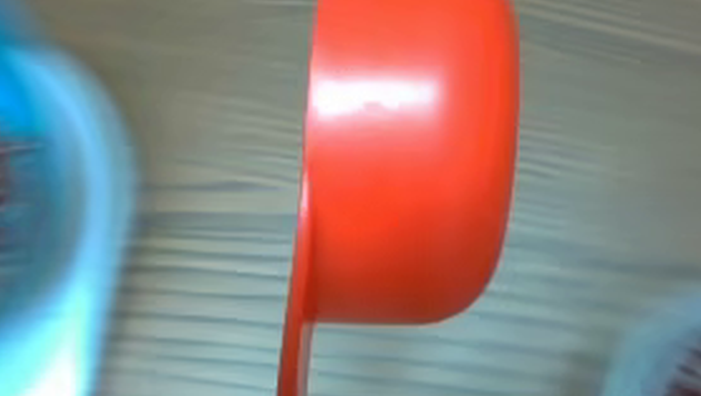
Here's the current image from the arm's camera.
How far back from the lens is the surface at 445,157, in cm? Round it.
=> 11
What is the depth value of the surface at 462,112, in cm? Round it.
=> 11
closer to camera: the surface at 694,46 or the surface at 437,258?
=> surface at 437,258
